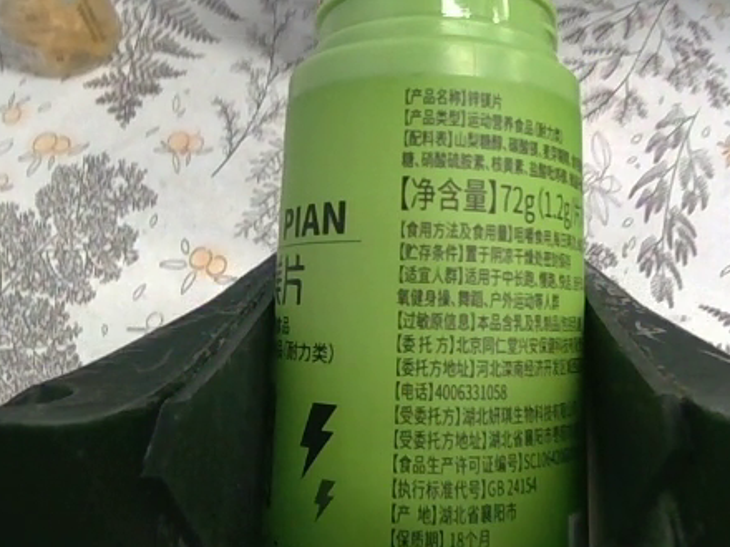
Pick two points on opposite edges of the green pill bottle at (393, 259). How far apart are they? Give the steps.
True size ~ 4.5 cm
Endpoints: (277, 259), (581, 259)
Apparent size = 581 - 277 = 304 px
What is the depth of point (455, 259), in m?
0.094
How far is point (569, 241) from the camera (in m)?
0.106
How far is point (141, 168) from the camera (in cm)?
32.3
